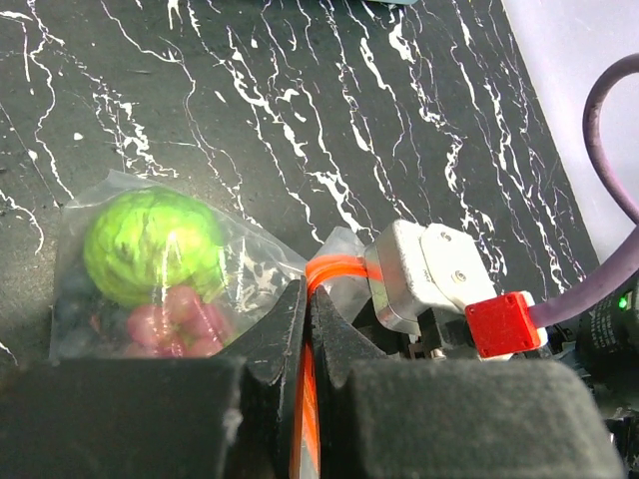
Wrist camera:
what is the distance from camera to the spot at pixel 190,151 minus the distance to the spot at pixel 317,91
about -6.6 cm
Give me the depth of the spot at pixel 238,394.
about 3.5 cm
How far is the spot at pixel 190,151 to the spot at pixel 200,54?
about 7.6 cm
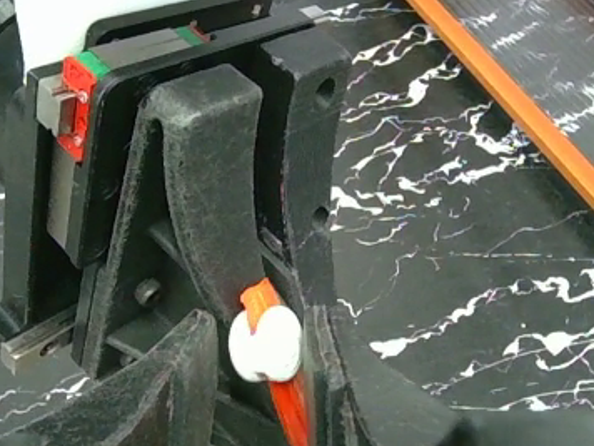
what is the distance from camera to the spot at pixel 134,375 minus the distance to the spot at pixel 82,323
about -6.6 cm
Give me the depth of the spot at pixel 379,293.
about 45.0 cm
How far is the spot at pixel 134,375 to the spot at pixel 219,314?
about 4.4 cm
